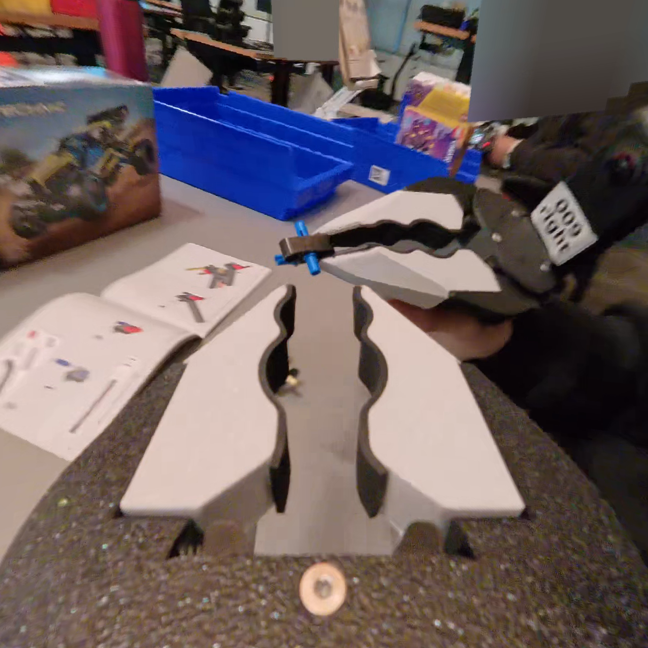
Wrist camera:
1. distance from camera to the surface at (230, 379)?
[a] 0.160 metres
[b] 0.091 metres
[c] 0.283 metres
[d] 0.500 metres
[b]
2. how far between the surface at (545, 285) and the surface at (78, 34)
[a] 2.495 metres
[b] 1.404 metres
[a]
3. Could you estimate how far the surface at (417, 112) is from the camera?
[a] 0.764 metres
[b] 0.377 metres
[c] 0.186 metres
[a]
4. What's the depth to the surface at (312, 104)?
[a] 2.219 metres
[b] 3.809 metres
[b]
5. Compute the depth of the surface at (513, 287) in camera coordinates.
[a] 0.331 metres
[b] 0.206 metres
[b]
